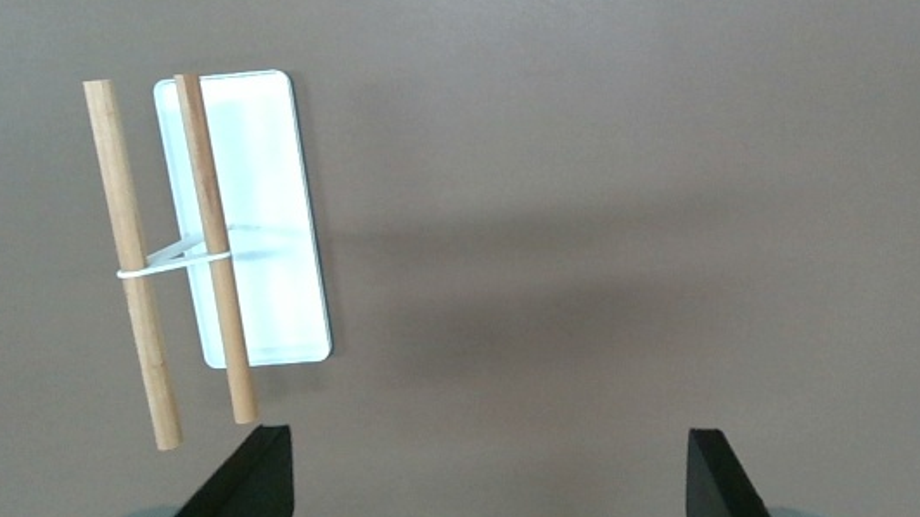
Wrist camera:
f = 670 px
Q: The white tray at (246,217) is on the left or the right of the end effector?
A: I'm going with left.
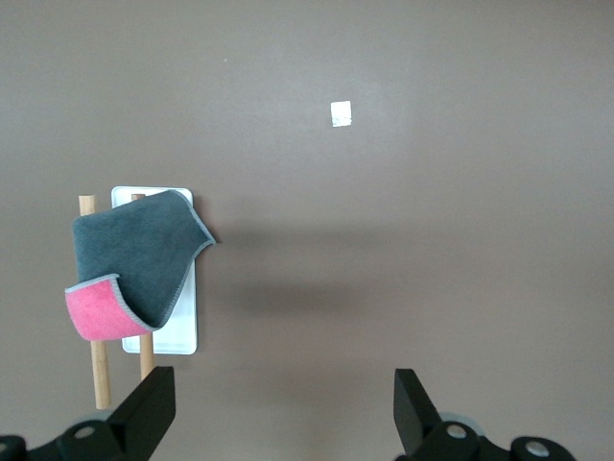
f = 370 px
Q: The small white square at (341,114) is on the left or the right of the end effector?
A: I'm going with right.
